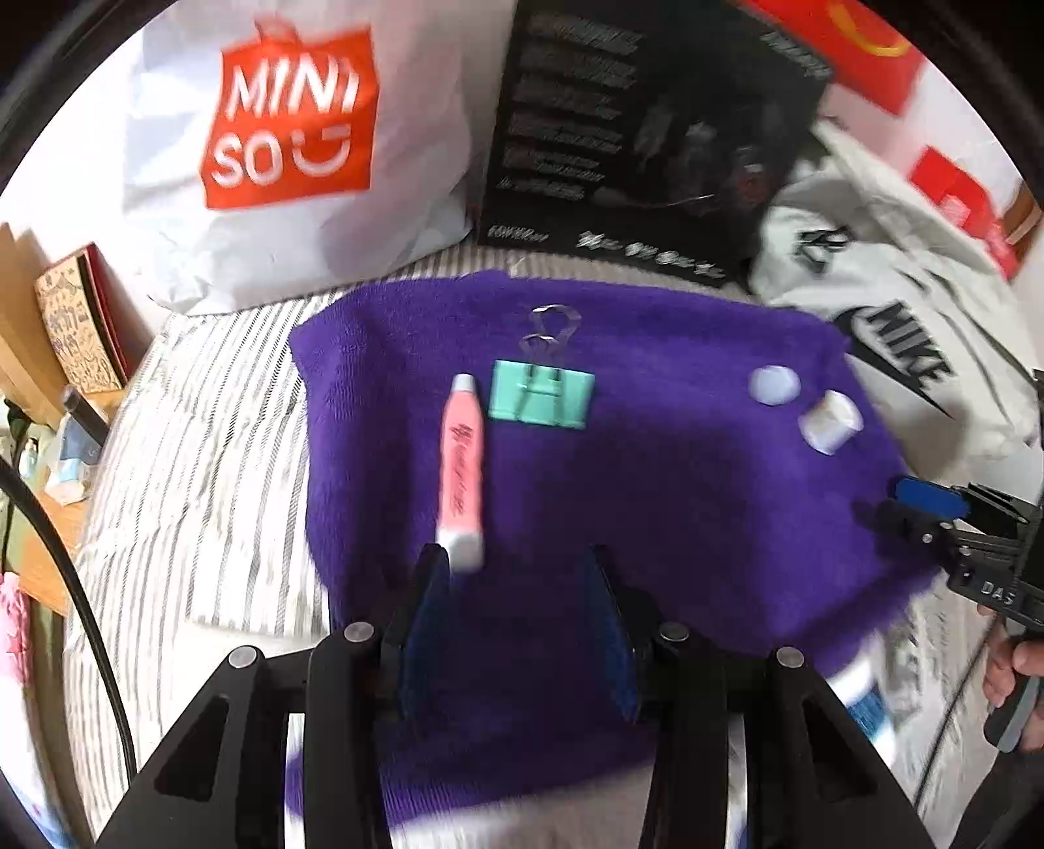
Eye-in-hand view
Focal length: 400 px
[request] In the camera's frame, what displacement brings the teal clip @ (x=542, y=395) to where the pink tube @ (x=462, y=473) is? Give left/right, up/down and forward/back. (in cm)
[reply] left: 3.2, then down: 3.4, then back: 2.2
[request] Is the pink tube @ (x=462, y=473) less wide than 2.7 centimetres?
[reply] yes
